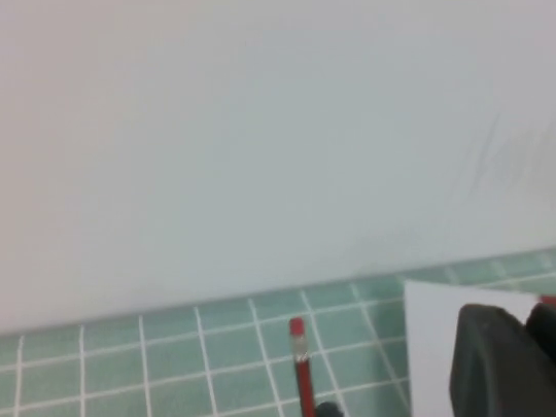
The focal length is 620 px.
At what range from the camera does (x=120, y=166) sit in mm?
465

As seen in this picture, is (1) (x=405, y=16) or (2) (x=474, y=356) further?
(1) (x=405, y=16)

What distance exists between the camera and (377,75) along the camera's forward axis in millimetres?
461

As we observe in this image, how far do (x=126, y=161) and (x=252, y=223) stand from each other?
0.12 meters

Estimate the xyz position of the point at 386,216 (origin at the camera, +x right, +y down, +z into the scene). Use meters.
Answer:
(0.097, 0.007, 0.557)

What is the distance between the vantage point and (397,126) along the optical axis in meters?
0.49

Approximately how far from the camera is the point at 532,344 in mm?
94

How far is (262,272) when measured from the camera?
0.57 m

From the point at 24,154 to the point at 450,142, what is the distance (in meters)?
0.33

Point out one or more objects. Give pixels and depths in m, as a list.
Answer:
- black-capped pen (328, 415): 0.476 m

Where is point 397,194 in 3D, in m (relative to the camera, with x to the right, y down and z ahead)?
(0.104, -0.012, 0.542)

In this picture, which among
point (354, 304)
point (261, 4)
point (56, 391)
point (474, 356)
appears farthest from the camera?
point (354, 304)

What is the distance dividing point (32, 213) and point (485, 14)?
363 millimetres

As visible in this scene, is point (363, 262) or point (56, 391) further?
point (363, 262)

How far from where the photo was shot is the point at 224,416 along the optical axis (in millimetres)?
476

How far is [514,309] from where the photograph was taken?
0.53m

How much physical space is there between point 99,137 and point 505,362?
15.66 inches

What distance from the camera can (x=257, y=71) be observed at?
0.44m
